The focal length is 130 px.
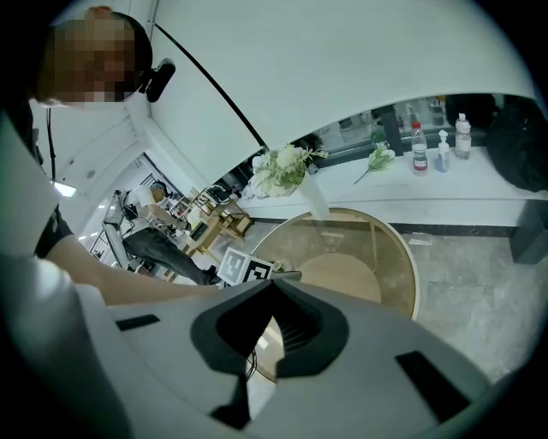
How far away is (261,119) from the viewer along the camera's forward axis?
802 mm

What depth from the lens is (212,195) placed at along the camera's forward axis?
4.792 ft

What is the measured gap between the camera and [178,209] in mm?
3233

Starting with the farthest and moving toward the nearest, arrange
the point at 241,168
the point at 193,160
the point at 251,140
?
the point at 193,160, the point at 241,168, the point at 251,140

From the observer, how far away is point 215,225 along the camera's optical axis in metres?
1.440

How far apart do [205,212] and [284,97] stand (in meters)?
1.607

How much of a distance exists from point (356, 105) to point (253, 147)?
837 mm

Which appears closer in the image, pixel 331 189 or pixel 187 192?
pixel 331 189

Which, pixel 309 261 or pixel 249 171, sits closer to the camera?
pixel 309 261

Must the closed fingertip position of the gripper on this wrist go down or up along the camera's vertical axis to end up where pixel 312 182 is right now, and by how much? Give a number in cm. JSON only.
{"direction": "up", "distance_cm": 16.2}

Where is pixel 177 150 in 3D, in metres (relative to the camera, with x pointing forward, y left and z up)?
(1.945, 1.792, 1.210)

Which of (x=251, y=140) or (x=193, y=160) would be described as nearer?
(x=251, y=140)

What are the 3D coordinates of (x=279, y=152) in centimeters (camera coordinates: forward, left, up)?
(33.5, -1.6, 17.3)

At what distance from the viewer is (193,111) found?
101.0 centimetres

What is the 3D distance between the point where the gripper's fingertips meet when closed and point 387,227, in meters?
0.404

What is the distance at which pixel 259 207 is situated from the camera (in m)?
1.415

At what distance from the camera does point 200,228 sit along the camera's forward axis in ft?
4.979

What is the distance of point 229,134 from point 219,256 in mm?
1662

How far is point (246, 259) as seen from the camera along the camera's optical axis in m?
0.226

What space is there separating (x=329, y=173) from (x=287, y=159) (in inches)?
25.97

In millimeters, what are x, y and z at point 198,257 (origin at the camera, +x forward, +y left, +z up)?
(2379, 1552, -874)

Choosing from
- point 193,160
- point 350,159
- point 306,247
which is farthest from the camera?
point 193,160

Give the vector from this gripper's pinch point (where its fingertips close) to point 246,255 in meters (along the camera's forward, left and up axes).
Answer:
(0.125, 0.044, -0.021)

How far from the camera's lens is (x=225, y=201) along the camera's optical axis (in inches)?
62.07

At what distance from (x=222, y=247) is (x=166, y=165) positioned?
2420 millimetres

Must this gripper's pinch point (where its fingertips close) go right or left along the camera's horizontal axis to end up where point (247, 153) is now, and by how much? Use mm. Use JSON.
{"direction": "left", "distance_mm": 237}

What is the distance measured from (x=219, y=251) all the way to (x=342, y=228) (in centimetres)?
193.3
